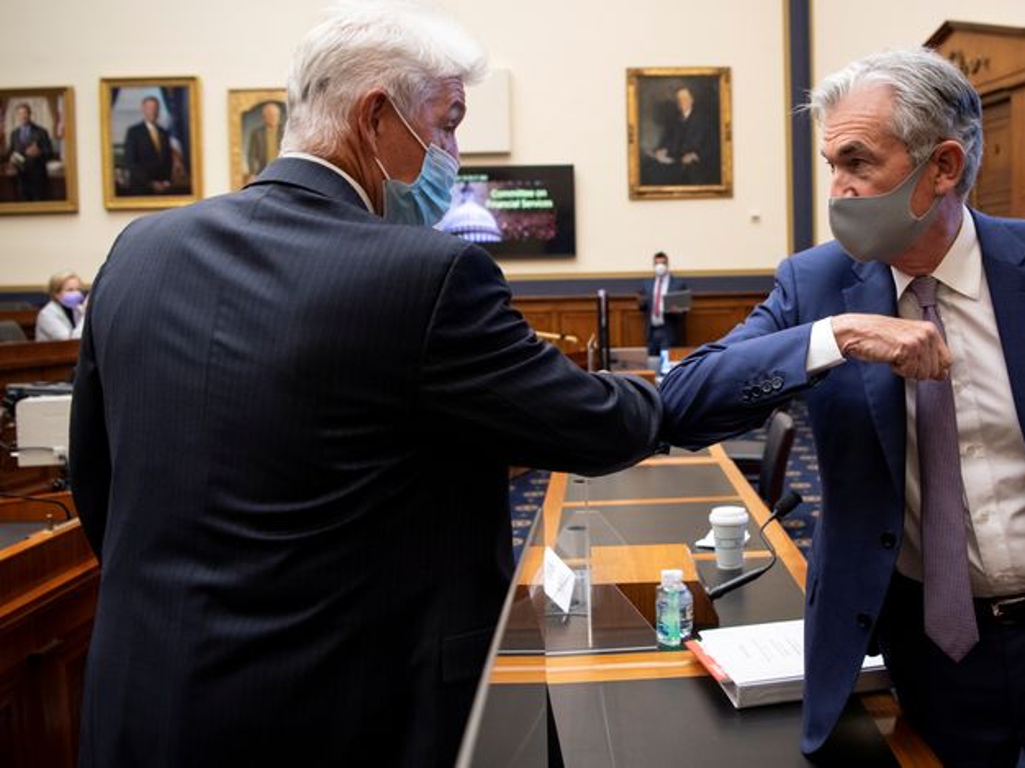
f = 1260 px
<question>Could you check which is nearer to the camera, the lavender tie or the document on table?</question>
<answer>The lavender tie</answer>
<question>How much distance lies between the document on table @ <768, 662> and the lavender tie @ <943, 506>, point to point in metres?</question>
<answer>About 0.45 metres</answer>
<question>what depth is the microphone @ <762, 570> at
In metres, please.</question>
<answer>About 2.48 metres</answer>
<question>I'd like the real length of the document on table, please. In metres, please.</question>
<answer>About 0.31 metres</answer>
